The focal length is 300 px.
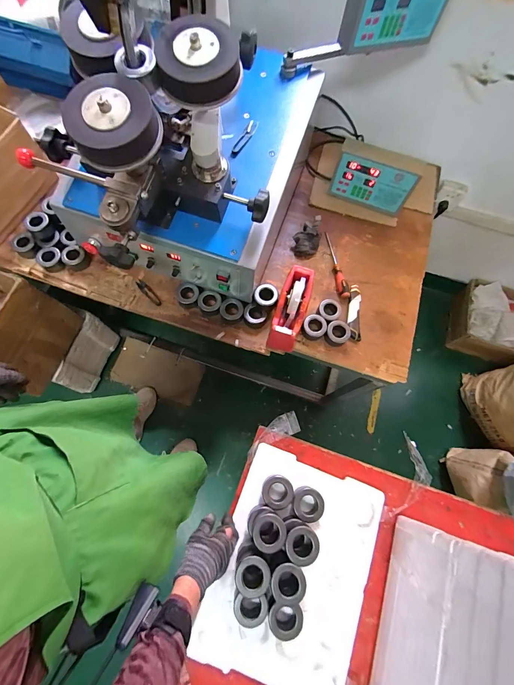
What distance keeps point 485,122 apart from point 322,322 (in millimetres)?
775

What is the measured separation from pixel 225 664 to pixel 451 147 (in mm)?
1435

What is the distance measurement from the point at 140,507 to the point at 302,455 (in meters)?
0.340

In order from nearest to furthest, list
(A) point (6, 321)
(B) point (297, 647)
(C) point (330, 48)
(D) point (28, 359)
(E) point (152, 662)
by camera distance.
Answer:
(E) point (152, 662), (B) point (297, 647), (C) point (330, 48), (A) point (6, 321), (D) point (28, 359)

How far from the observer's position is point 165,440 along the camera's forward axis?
1.299m

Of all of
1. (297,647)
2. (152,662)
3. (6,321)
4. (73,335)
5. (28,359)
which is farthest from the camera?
(73,335)

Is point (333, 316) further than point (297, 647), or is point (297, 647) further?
point (333, 316)

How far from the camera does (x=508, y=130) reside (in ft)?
2.828

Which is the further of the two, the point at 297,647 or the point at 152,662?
the point at 297,647

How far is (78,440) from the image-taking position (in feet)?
1.505

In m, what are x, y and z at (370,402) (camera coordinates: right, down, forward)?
(0.498, 0.264, 1.304)

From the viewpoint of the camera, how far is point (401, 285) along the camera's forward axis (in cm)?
84.7

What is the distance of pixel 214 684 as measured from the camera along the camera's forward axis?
0.524m

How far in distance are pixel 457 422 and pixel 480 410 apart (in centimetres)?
12.0

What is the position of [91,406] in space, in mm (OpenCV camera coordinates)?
(-371, 143, 665)

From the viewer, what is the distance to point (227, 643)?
20.89 inches

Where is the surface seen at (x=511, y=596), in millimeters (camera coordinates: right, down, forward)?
(292, 292, 340)

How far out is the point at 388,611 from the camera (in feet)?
1.810

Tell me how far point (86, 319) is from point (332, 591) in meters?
1.099

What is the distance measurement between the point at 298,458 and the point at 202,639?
14.18 inches

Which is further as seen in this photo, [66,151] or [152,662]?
[66,151]

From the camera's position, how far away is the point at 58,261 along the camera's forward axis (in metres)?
0.796

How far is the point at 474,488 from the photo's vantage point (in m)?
1.117
